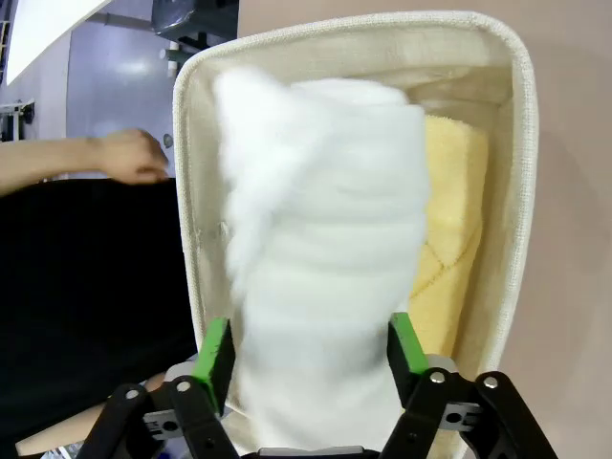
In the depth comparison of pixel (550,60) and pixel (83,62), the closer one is pixel (550,60).
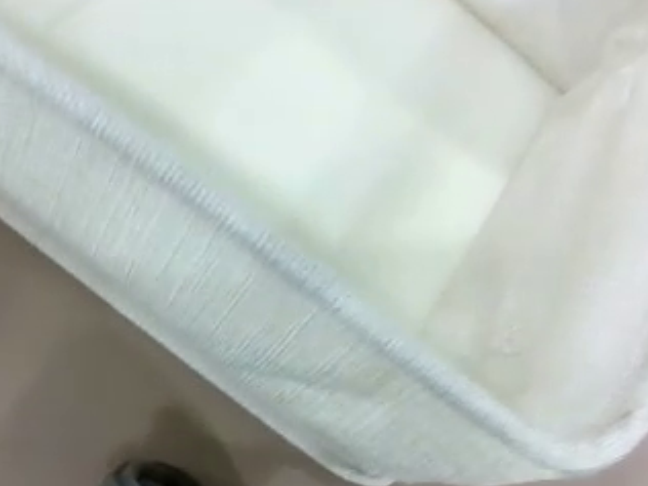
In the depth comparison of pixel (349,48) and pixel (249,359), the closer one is pixel (249,359).
